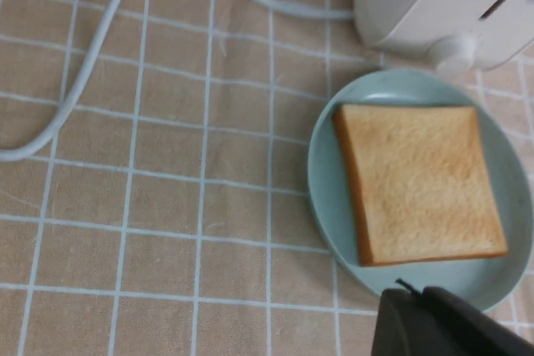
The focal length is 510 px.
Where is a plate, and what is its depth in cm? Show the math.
Location: (482, 279)
Opposite edges: (308, 169), (531, 202)
Size in pixels = √((531 − 308)² + (202 − 169)²) = 225 px
True size ≈ 17.0 cm
Depth = focal length × true size / size in pixels = 510 × 17.0 / 225 = 38.5 cm
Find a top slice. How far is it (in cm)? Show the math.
Location: (424, 207)
Opposite edges: (406, 107), (434, 260)
Size in pixels = √((434 − 406)² + (260 − 107)²) = 156 px
True size ≈ 11.1 cm
Depth = focal length × true size / size in pixels = 510 × 11.1 / 156 = 36.3 cm
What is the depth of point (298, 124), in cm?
37.0
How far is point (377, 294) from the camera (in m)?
0.33
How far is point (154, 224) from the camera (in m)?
0.32
